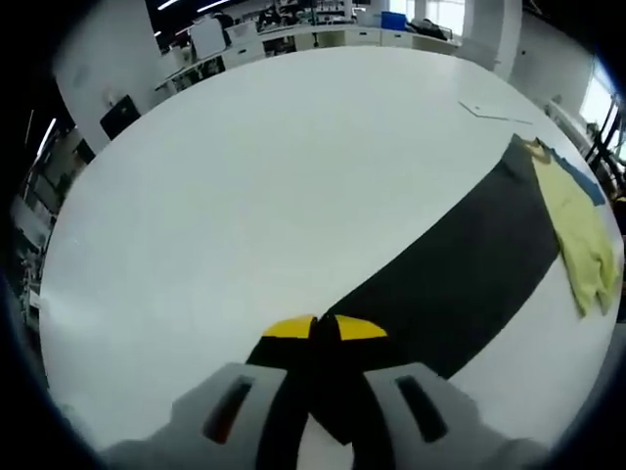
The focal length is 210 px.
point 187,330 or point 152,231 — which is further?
point 152,231

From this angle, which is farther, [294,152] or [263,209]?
[294,152]

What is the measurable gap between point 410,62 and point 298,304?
26.63 inches

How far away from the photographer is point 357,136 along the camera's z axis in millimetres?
217

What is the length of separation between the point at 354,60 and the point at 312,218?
0.521 metres

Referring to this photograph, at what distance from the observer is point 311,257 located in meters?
0.149

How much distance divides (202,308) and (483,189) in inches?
11.23

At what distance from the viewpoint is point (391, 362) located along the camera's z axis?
63 mm

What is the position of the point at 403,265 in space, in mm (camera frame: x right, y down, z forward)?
(58, 26, 137)

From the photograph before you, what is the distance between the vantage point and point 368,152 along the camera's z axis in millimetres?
201

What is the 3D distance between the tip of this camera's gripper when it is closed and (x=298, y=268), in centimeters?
3.3

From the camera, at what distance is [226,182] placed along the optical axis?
19.8 centimetres

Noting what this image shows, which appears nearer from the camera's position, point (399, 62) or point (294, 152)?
point (294, 152)

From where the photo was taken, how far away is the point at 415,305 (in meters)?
0.122

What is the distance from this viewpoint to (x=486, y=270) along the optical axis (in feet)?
0.410

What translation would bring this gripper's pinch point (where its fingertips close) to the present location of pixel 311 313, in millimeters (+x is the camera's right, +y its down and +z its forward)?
(-4, 5, 4)

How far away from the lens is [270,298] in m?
0.135

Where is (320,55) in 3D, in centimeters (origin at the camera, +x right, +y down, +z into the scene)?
(-0.5, -53.8, 47.1)

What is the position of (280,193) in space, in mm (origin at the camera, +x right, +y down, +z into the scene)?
(-38, -32, 182)

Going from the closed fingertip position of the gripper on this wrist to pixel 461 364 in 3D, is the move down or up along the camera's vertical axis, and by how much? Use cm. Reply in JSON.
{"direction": "down", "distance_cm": 4.3}

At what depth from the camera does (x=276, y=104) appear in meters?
0.283

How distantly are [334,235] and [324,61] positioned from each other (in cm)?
52.7

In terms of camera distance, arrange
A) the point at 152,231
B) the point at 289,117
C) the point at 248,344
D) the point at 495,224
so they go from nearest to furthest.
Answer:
the point at 248,344 < the point at 495,224 < the point at 152,231 < the point at 289,117

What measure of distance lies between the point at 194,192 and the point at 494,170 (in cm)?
35.6

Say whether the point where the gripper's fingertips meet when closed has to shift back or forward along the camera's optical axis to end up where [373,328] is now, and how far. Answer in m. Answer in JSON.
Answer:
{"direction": "back", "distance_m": 0.034}

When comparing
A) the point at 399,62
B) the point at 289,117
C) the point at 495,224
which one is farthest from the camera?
the point at 399,62

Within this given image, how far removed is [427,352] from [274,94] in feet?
1.353
